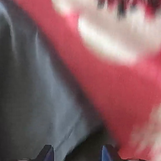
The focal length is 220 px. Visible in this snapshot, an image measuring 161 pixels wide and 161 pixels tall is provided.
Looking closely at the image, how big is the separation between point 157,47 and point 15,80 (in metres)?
0.176

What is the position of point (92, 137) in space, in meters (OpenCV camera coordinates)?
(0.011, 0.052, 0.194)

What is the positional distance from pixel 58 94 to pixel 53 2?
5.14 inches

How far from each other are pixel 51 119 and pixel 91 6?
133mm

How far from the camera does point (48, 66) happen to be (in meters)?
0.245

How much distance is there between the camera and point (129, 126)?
195 mm

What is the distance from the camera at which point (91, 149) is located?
0.191 metres

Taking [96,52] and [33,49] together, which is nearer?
[96,52]

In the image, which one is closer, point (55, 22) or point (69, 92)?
point (69, 92)

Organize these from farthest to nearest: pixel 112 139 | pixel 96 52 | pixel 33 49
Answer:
pixel 33 49 > pixel 96 52 > pixel 112 139

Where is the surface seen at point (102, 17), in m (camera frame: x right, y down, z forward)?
(0.024, -0.069, 0.233)

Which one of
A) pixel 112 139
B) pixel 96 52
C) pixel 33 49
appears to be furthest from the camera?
pixel 33 49

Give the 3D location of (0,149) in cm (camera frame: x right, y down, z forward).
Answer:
(-9.3, 7.8, 23.2)

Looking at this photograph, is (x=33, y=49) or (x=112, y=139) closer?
(x=112, y=139)

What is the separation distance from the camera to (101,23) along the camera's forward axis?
232 mm

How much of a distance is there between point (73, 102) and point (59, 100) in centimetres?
1.7

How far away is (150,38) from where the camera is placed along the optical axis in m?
0.198

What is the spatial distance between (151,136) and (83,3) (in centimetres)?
16.7

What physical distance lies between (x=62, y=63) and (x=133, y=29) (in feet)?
0.289

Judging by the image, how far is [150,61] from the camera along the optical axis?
0.194m

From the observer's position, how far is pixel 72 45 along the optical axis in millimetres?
249

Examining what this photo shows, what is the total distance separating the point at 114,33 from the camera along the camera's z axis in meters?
0.221

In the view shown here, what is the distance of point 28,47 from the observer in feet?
0.888
